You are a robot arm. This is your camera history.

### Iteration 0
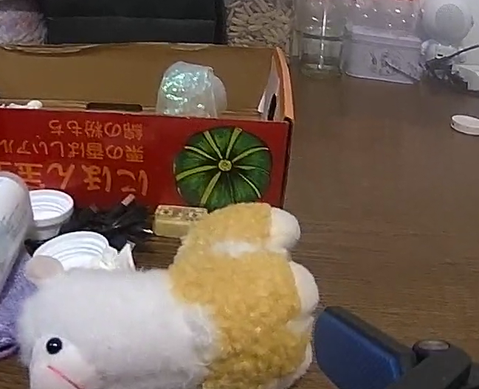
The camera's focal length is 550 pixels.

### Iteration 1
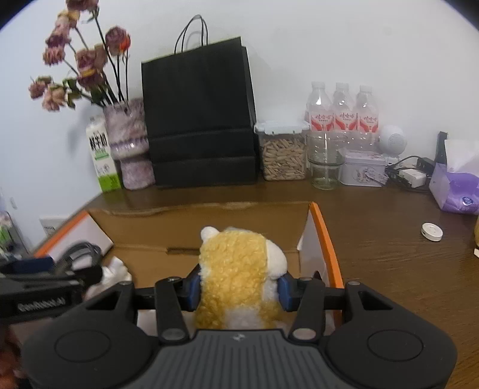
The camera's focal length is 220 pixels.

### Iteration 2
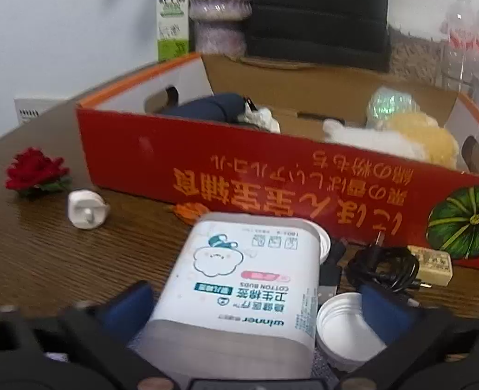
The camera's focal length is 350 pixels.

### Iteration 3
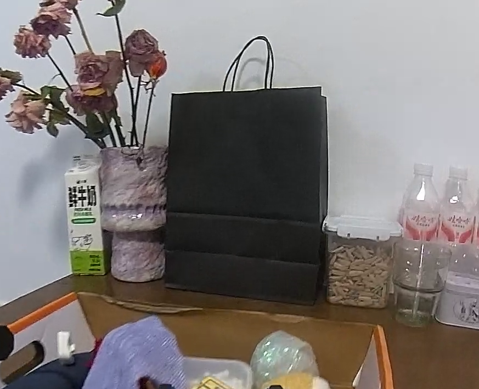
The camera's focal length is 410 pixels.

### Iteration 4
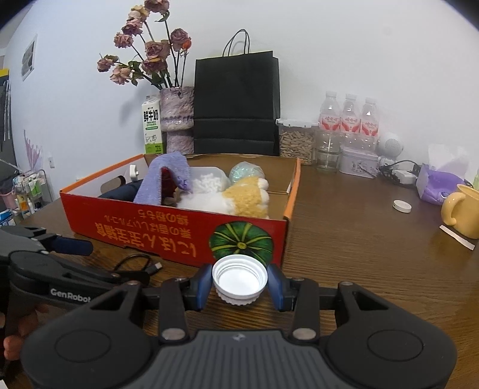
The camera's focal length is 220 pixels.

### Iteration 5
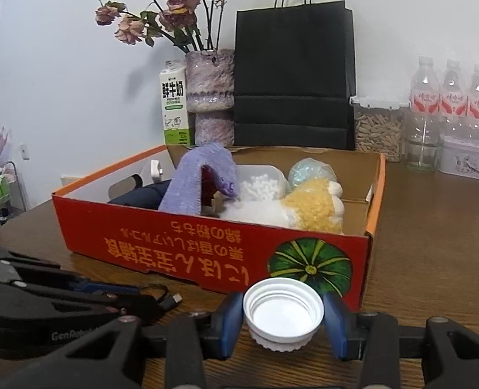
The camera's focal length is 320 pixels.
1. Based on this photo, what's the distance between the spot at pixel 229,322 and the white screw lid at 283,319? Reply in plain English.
I'd say 4.3 centimetres.
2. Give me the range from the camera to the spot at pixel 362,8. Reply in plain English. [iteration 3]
It's about 63.9 centimetres away.
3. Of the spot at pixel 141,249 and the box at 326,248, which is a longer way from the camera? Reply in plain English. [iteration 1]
The spot at pixel 141,249, by depth.
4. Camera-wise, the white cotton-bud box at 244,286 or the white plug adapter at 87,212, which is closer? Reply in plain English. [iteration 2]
The white cotton-bud box is the nearer one.
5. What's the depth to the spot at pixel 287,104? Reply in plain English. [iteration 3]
The camera is 58.8 centimetres from the spot at pixel 287,104.
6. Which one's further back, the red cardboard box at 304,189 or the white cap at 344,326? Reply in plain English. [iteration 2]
The red cardboard box, I'd say.
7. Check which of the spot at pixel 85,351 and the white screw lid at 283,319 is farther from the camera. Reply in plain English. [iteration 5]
The white screw lid at 283,319 is the more distant one.
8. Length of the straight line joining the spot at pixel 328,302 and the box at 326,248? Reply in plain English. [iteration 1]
approx 8.4 centimetres
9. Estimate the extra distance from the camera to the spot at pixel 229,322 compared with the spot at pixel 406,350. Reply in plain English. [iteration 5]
2.2 centimetres, approximately.
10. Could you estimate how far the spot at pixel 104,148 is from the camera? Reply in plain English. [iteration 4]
It's roughly 94.2 centimetres from the lens.
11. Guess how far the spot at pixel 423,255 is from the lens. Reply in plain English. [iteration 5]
The depth is 27.7 centimetres.
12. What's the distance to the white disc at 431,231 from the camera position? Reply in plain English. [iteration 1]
Roughly 24.9 centimetres.
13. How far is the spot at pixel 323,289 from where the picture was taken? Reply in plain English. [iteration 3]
61.9 centimetres from the camera.
